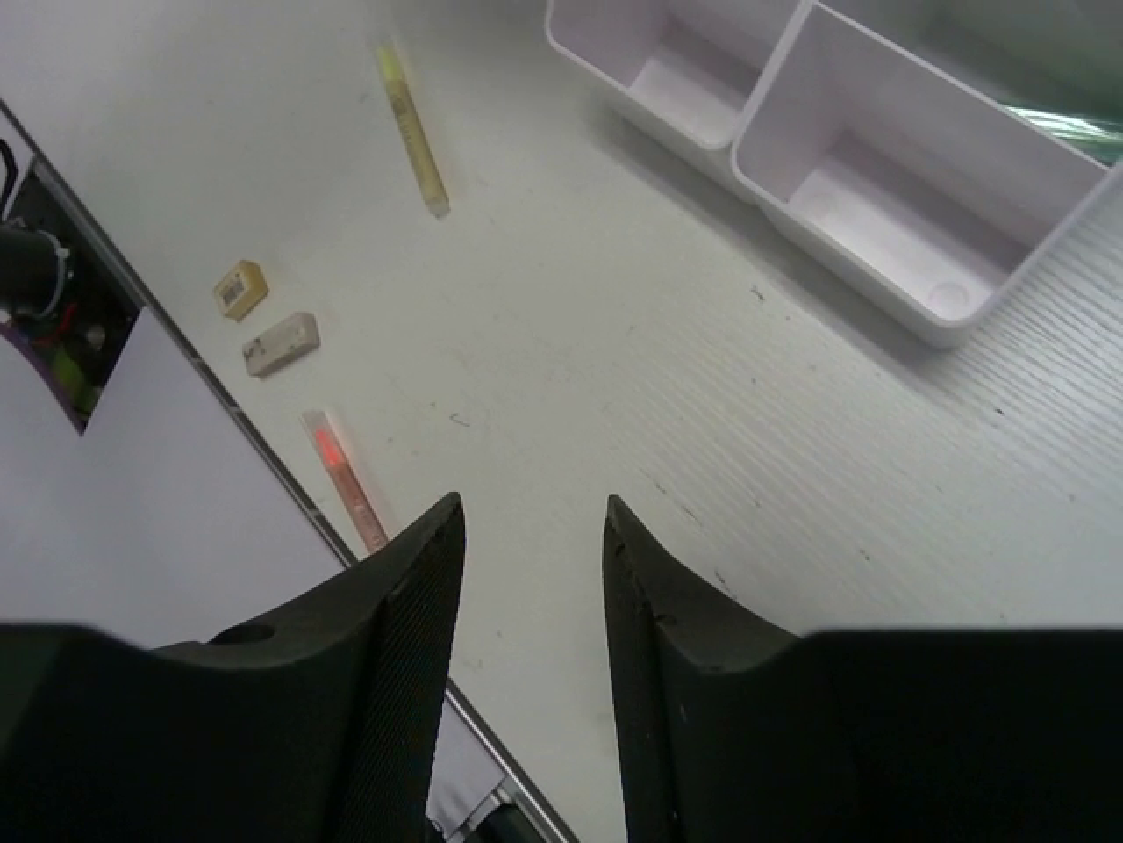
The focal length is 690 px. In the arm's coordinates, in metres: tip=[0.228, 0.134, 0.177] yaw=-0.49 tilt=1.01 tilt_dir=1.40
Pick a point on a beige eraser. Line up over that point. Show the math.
Beige eraser: pixel (243, 288)
Where the gripper would land: (721, 487)
Offset right in the picture: about -0.298 m
Offset up in the picture: about 0.119 m
Picture right, in the arm's axes = (cos(yaw), sin(yaw)) = (cos(-0.49), sin(-0.49)) = (0.882, -0.471)
Picture up, in the arm's axes = (-sin(yaw), cos(yaw)) = (0.471, 0.882)
Move = offset right * picture right + offset up * picture up = -0.298 * (0.882, -0.471) + 0.119 * (0.471, 0.882) = (-0.207, 0.245) m
New position = tip + move = (0.228, 0.134) + (-0.207, 0.245) = (0.021, 0.379) m
Distance to move = sqrt((-0.207)^2 + 0.245^2) = 0.321 m
Lined up already (within 0.02 m)? 0.321 >= 0.02, so no
